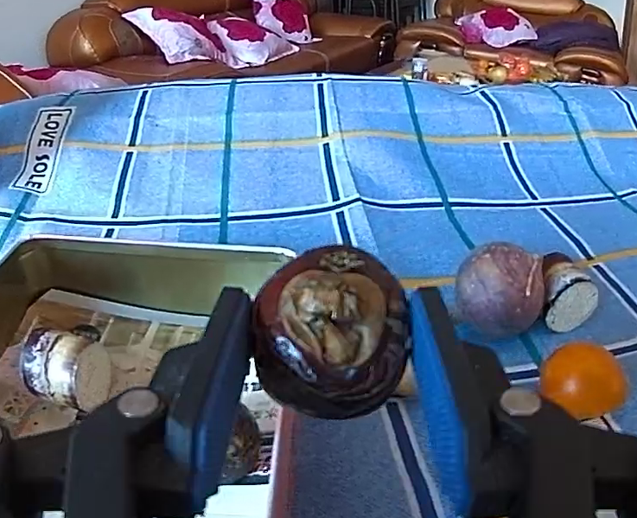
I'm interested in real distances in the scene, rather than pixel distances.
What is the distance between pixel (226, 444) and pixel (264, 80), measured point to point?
Straight line: 40.5cm.

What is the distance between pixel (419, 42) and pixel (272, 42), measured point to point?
Straight line: 116.3cm.

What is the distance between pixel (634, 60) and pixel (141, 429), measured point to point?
Straight line: 448.1cm.

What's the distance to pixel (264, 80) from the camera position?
That's 44.6cm.

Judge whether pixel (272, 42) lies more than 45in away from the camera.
yes

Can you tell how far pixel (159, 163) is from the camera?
The camera is 38.7cm from pixel (159, 163).

